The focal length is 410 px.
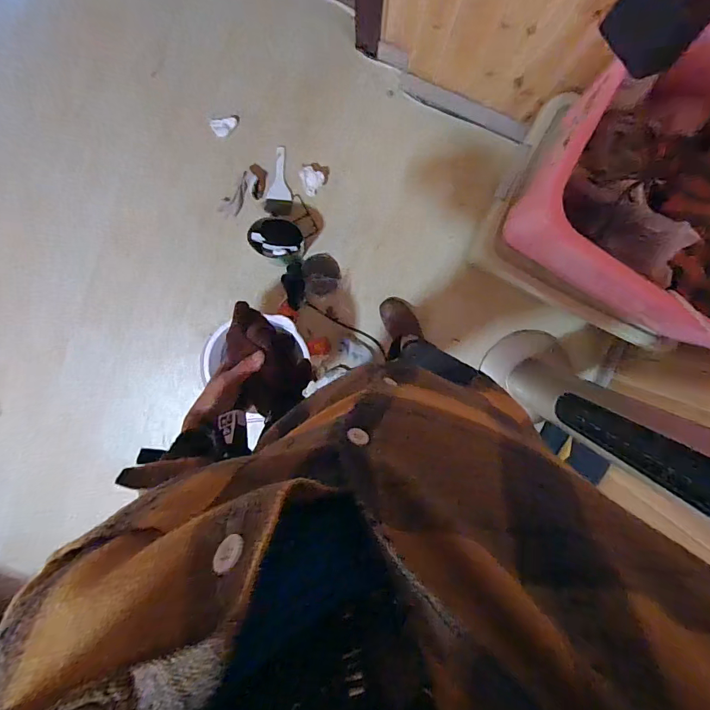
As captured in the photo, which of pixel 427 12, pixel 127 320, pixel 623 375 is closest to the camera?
pixel 427 12

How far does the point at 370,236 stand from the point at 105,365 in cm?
93.8

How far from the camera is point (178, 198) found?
1283mm

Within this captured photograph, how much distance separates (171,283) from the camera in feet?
4.38

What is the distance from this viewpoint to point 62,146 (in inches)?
48.16

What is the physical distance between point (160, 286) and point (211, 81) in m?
0.62

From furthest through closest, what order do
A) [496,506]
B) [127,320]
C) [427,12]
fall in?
[127,320], [427,12], [496,506]

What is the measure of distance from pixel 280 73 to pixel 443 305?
2.750 feet

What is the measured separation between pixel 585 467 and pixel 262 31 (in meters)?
1.57

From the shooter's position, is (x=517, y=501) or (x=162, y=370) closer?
(x=517, y=501)

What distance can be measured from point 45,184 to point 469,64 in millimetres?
1196

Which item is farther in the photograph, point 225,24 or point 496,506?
point 225,24

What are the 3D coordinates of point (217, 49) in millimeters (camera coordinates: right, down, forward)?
(-389, -871, 1214)

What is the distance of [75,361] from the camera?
52.58 inches

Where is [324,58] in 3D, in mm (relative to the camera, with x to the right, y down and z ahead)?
(-84, -867, 1223)

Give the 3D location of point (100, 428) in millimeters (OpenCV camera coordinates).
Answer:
(-816, 238, 1385)

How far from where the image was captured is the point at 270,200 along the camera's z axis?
4.192ft

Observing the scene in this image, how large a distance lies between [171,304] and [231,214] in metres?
0.35

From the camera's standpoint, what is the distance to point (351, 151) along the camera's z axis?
126.1 centimetres

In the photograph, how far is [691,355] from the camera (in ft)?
3.14

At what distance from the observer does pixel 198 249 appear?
52.11 inches

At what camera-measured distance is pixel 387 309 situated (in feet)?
4.30
